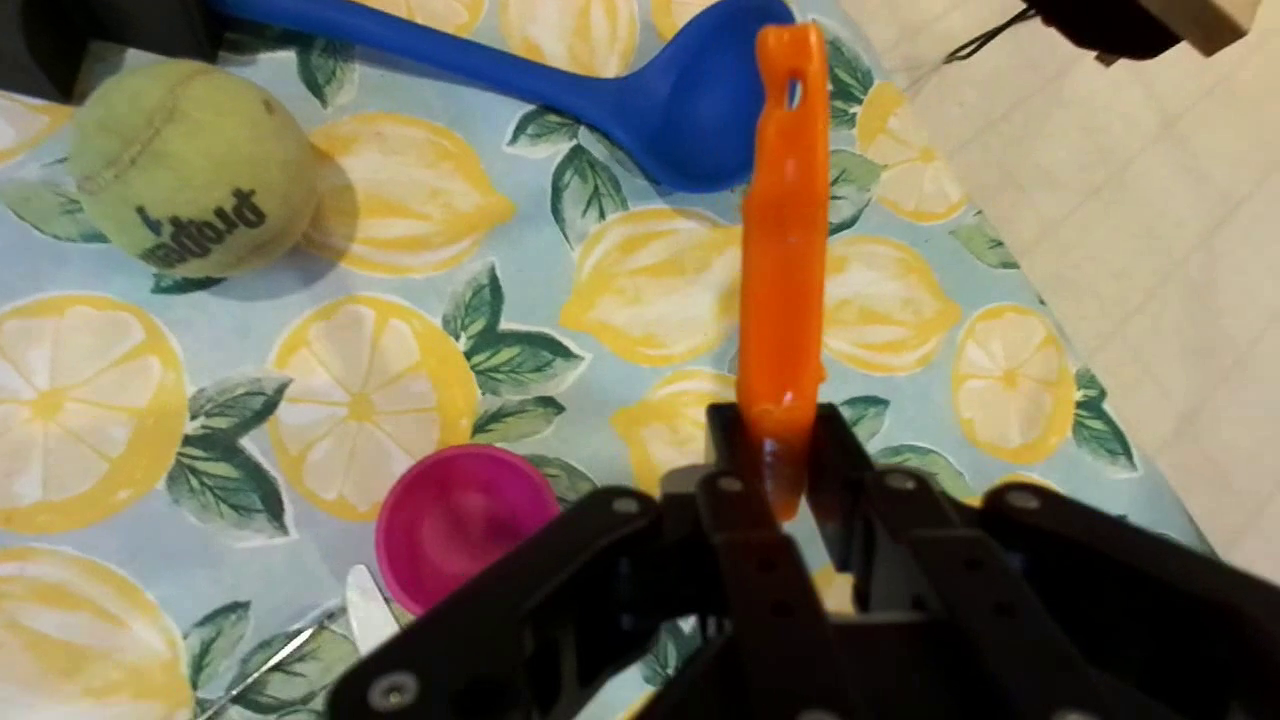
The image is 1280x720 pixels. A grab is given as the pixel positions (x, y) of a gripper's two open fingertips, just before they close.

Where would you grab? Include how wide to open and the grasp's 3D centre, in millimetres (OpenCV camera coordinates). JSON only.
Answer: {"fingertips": [[64, 245], [338, 131]], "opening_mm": 87, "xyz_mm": [-138, -57, 233]}

